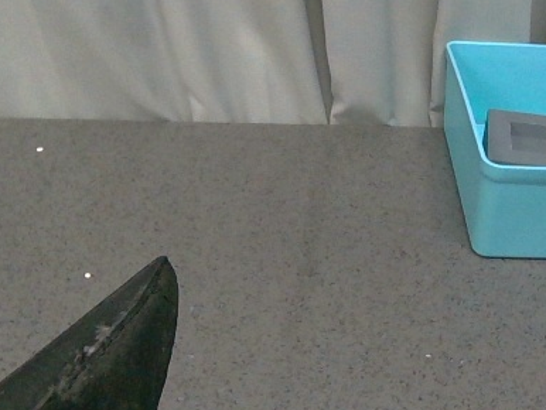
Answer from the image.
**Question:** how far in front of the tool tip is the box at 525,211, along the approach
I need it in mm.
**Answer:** 290

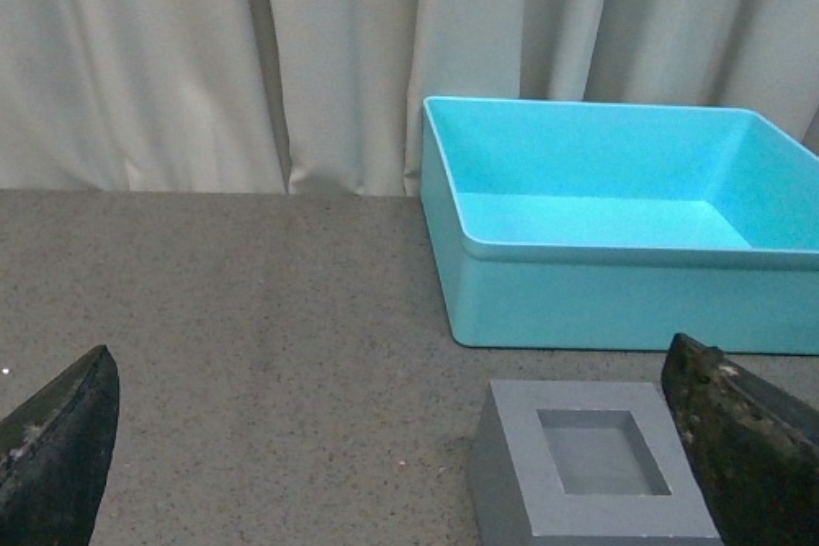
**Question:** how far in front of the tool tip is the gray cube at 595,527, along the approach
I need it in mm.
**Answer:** 100

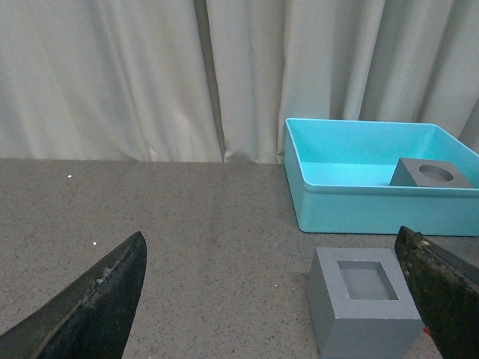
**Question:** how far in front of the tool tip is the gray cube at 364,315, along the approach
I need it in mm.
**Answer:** 99

